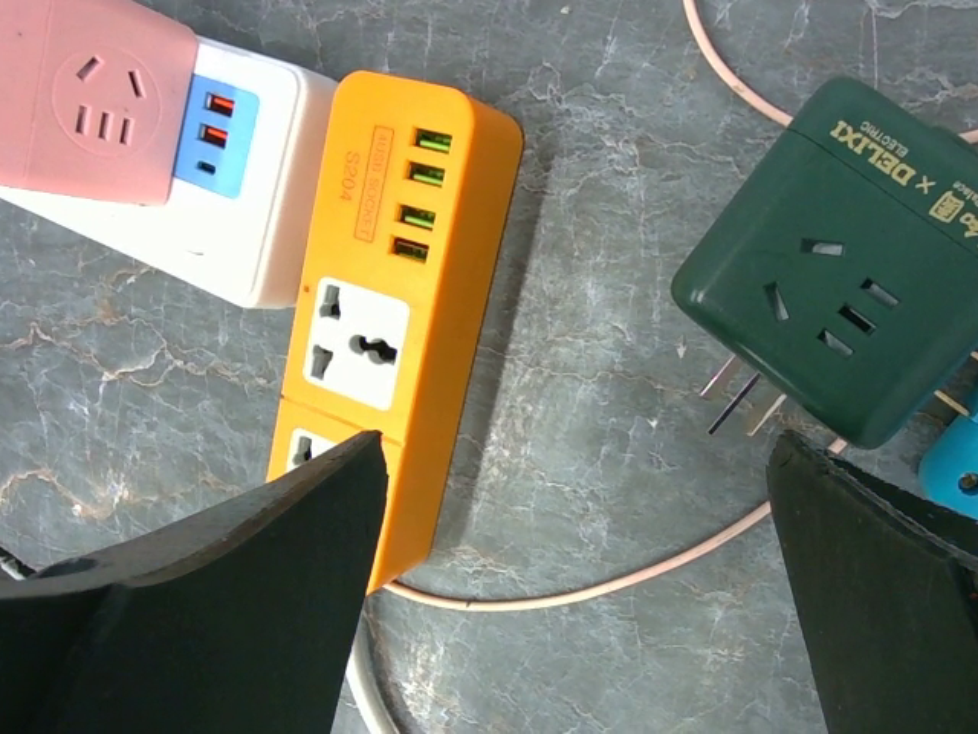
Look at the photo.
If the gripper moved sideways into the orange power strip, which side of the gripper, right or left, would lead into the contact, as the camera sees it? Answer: left
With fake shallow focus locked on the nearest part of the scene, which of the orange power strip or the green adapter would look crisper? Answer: the green adapter
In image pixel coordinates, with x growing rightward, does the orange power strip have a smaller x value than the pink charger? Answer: no
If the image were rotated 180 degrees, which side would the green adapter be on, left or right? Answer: left
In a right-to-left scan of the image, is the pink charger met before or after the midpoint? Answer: after
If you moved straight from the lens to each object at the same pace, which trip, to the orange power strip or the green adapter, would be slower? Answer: the orange power strip
